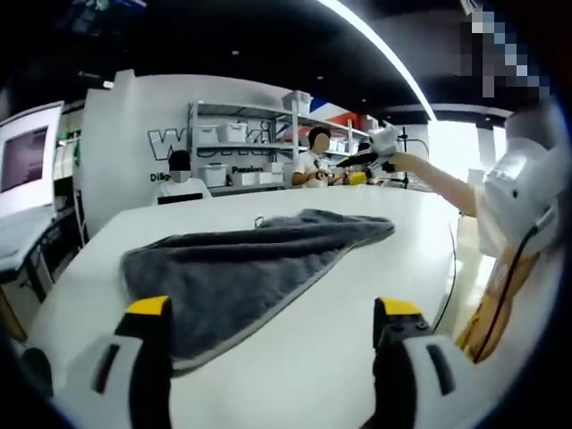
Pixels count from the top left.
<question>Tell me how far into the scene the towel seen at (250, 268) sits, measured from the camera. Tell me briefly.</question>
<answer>Maybe 30.5 centimeters.</answer>
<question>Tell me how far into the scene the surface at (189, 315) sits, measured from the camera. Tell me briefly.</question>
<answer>Maybe 18.4 centimeters.</answer>
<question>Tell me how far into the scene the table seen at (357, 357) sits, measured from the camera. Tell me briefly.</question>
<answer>Maybe 13.7 centimeters.</answer>
